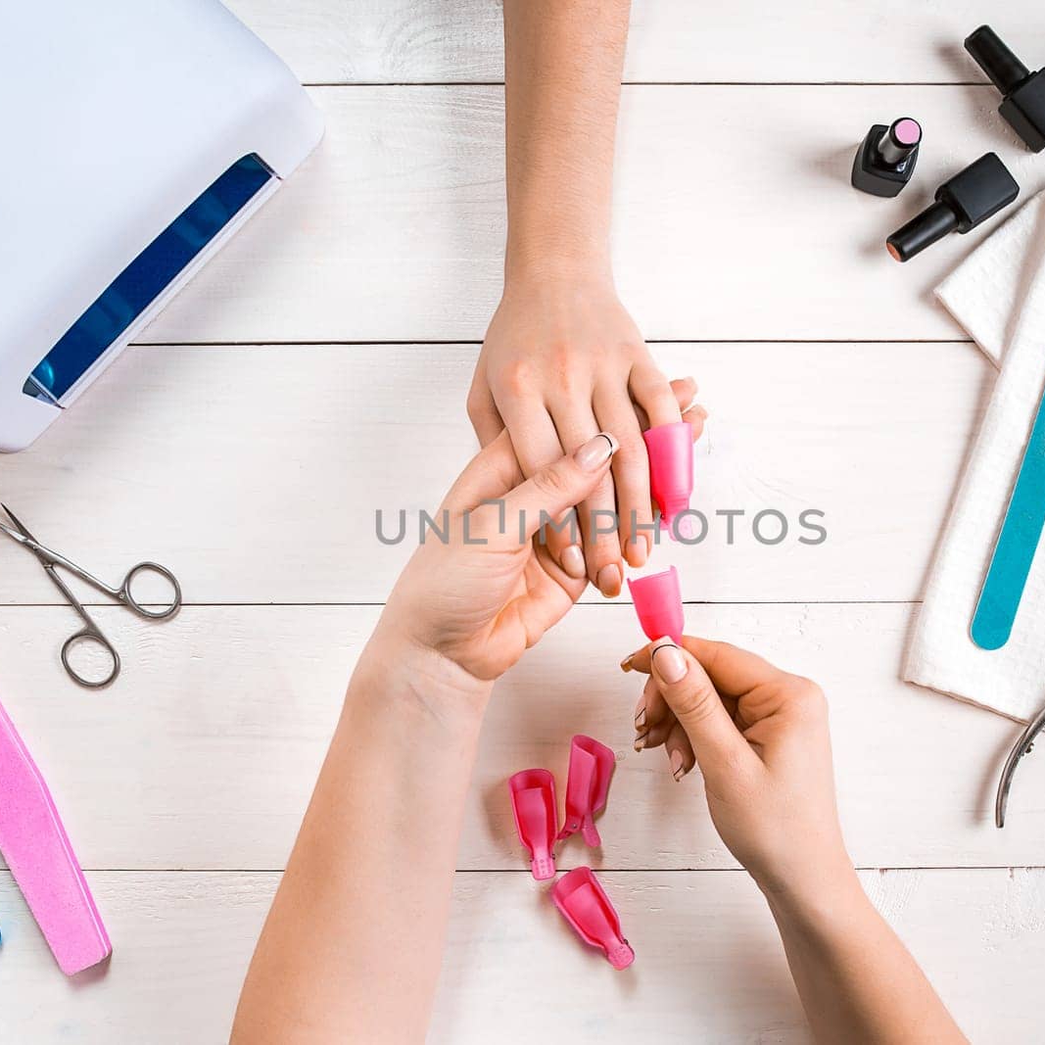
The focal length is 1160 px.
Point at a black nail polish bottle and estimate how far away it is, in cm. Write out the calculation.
Position in the image: (957, 206)
Endpoints: (891, 254), (1009, 171)
Apparent span = √((1009 − 891)² + (254 − 171)²) = 144 px
Actual span ≈ 7.0 cm
Depth = focal length × actual span / apparent span = 1160 × 7.0 / 144 = 56.4 cm
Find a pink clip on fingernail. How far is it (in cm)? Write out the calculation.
Position in the image: (672, 470)
Endpoints: (668, 425), (676, 536)
Apparent span = √((676 − 668)² + (536 − 425)²) = 111 px
Actual span ≈ 4.9 cm
Depth = focal length × actual span / apparent span = 1160 × 4.9 / 111 = 51.2 cm
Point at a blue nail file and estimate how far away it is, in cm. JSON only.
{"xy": [1038, 470], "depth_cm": 57.3}
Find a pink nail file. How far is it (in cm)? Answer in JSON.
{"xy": [17, 802], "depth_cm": 56.7}
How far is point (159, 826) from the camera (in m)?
0.572
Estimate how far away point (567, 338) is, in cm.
52.7
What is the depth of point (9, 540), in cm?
58.3
